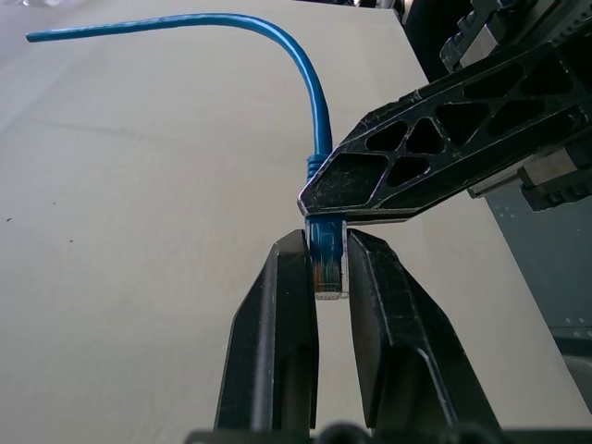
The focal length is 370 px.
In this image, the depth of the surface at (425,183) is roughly 90 mm.
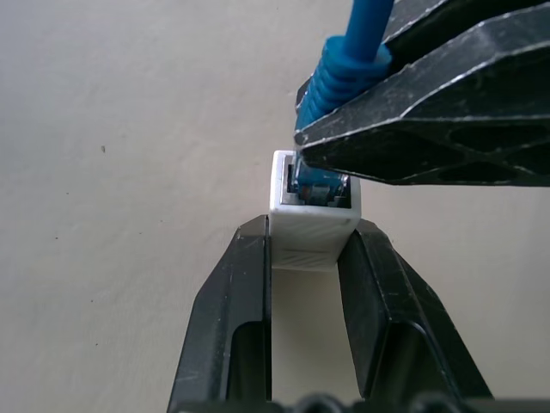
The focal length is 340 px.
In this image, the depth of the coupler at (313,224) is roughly 82 mm.
